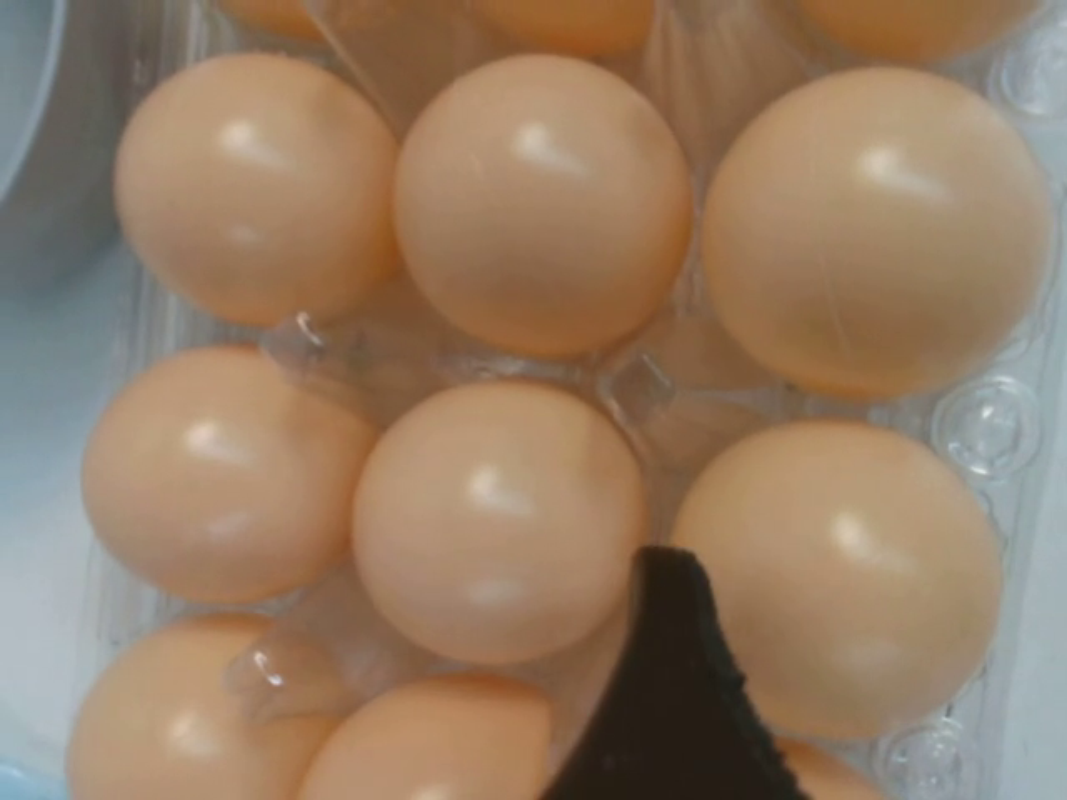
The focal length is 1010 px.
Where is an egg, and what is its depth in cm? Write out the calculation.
Position in the image: (220, 474)
Opposite edges: (109, 408), (344, 554)
Apparent span = sqrt((344 - 109)^2 + (554 - 408)^2) = 277 px
True span: about 4.5 cm
Depth = focal length * true span / apparent span = 1010 * 4.5 / 277 = 16.4 cm
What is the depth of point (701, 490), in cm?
14.8
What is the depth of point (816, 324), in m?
0.136
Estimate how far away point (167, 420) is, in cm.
16.0
